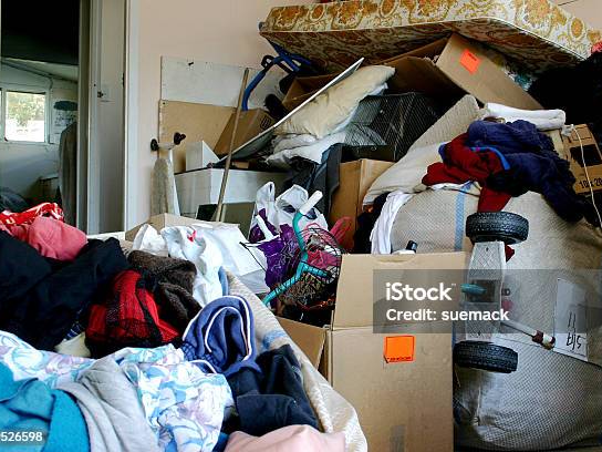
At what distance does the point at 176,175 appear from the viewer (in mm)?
3529

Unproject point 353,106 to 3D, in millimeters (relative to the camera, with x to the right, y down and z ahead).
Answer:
(248, -561, 2912)

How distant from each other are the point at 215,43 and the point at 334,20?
1.04 meters

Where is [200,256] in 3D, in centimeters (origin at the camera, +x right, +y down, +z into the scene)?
(-24, 7, 148)

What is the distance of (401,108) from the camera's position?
9.55 ft

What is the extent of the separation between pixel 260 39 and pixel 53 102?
320cm

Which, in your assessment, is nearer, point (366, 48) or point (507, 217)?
point (507, 217)

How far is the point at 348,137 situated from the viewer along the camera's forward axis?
9.91ft

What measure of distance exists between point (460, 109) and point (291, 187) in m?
0.81

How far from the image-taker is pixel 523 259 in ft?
6.22

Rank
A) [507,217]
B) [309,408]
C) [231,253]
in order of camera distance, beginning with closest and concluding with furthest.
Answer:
[309,408], [507,217], [231,253]

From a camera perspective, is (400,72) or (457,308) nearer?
(457,308)

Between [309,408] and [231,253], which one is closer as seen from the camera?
[309,408]

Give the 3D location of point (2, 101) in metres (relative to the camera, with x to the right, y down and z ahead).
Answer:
(-2.85, -1.19, 5.95)

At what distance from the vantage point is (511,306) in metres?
1.85

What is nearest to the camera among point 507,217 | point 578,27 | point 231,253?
point 507,217

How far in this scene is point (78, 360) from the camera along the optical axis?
3.30 ft

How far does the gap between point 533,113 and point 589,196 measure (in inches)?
15.2

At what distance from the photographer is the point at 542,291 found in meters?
1.87

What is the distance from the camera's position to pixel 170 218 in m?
2.18

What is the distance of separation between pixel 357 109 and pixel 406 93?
9.9 inches

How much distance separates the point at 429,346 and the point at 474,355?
0.45 ft

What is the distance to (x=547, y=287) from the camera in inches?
74.1
